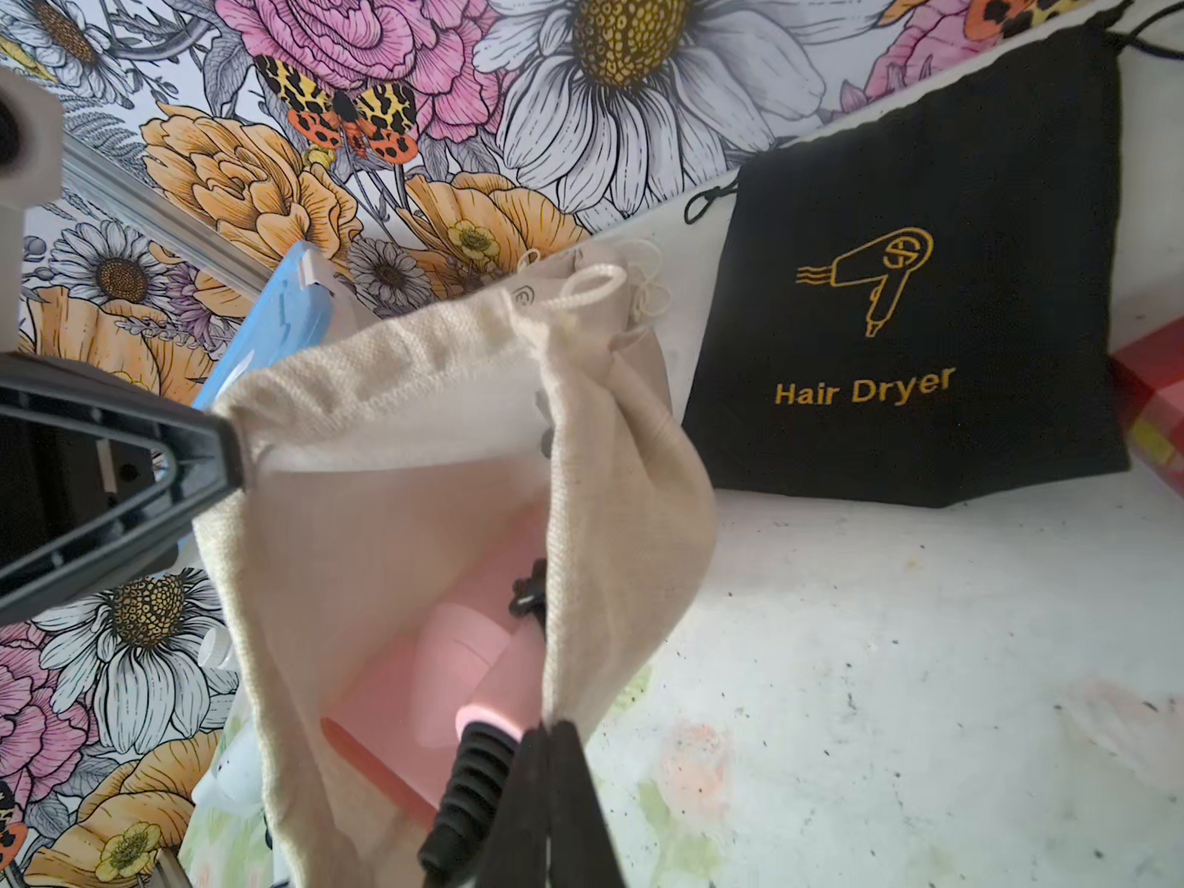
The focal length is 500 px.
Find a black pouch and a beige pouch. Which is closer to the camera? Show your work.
Black pouch: at (904, 371), depth ≈ 26.6 cm
Beige pouch: at (391, 430), depth ≈ 14.2 cm
Compare the depths: 14.2 < 26.6
Closer: beige pouch
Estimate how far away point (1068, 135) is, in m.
0.243
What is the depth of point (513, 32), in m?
0.397
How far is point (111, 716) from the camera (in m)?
0.596
